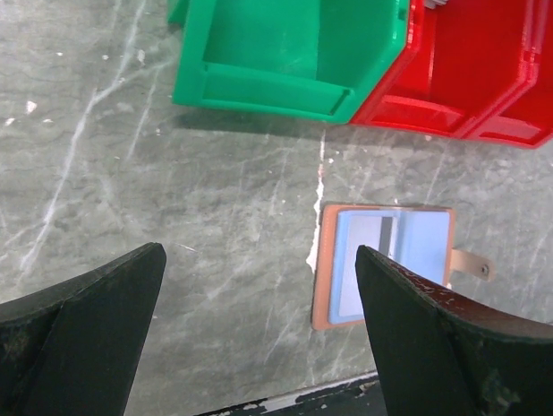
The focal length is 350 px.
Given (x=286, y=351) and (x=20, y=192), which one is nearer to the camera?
(x=20, y=192)

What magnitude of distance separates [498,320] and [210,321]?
21.1cm

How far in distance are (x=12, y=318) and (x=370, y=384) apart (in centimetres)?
33.8

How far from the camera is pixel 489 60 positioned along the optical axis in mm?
269

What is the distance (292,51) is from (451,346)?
8.95 inches

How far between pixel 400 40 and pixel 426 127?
0.302ft

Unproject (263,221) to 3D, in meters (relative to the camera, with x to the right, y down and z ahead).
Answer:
(-0.010, 0.010, 0.261)

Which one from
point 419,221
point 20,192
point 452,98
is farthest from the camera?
point 419,221

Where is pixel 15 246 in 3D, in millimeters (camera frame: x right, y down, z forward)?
(-147, 21, 194)

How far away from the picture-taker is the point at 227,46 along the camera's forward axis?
231 millimetres

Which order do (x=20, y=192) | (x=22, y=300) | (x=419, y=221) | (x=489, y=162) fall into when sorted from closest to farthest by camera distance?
1. (x=22, y=300)
2. (x=20, y=192)
3. (x=419, y=221)
4. (x=489, y=162)

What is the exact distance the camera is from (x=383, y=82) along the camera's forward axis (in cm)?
21.9

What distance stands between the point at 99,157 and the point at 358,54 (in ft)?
0.56

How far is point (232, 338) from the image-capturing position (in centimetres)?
26.3

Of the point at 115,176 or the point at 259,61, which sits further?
the point at 259,61

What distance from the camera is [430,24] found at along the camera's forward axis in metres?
0.31

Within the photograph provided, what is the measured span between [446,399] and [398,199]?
25.7cm

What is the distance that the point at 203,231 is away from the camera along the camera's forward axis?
0.794ft

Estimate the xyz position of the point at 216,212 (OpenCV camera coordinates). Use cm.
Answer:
(-4.2, 0.3, 24.4)

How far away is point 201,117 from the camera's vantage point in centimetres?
23.1

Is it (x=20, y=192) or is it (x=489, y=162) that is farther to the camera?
(x=489, y=162)

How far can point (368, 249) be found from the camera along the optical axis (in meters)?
0.14

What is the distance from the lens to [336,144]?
0.28m
